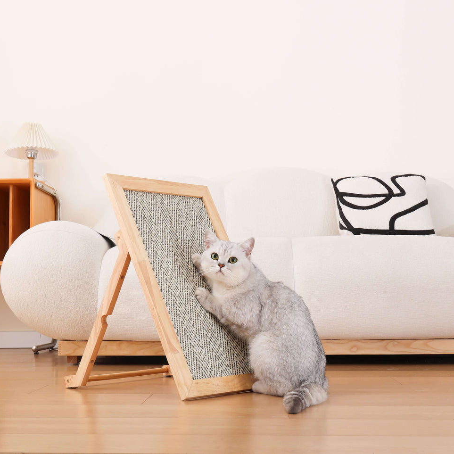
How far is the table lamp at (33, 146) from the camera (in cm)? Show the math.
Opposite edges: (8, 156), (40, 124)
Physical size ≈ 24.2 cm
Size in pixels = √((40 − 8)² + (156 − 124)²) = 45 px
Focal length ≈ 490 px
Distance = focal length × physical size / size in pixels = 490 × 24.2 / 45 = 263.5 cm
